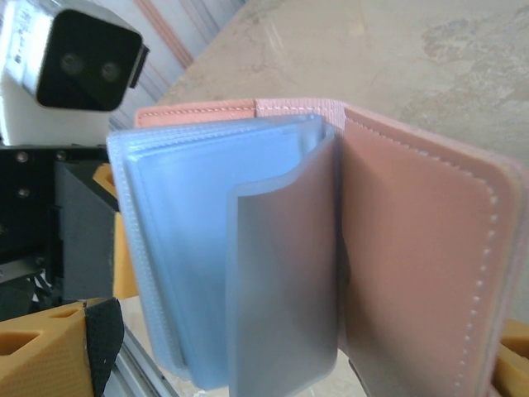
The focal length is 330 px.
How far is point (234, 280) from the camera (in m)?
0.072
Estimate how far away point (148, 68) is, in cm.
71.3
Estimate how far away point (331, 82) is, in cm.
49.1
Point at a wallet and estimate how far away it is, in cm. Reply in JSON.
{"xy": [300, 229], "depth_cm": 7.8}
